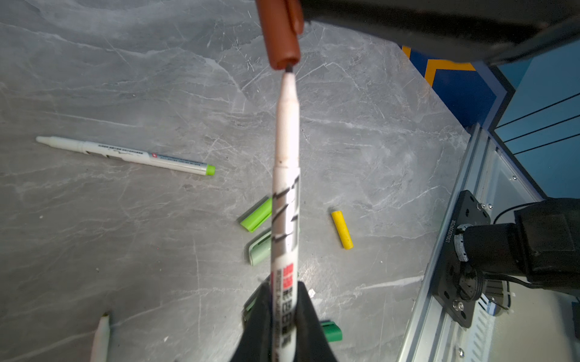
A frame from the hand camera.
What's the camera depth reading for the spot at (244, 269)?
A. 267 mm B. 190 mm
B
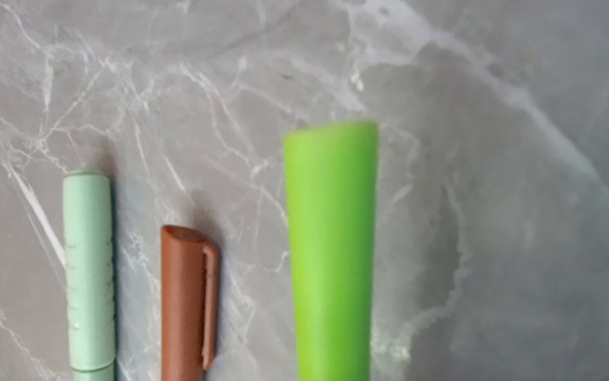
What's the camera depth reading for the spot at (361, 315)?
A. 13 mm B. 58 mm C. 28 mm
B
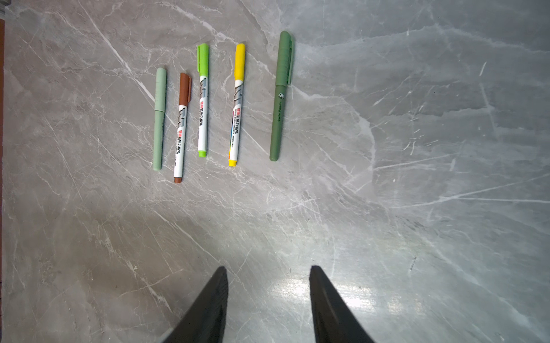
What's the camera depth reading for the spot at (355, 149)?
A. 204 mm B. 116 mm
A
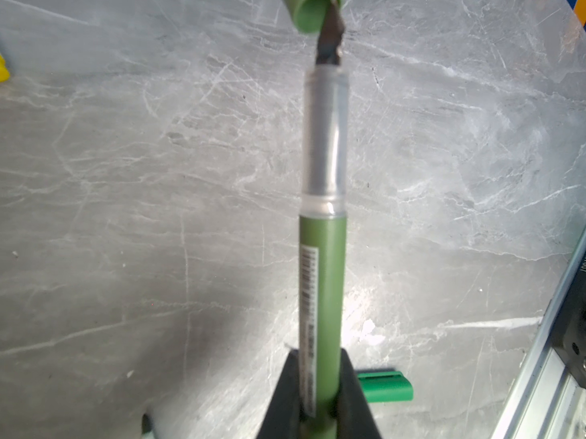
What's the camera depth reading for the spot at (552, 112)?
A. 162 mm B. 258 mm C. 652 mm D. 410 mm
B
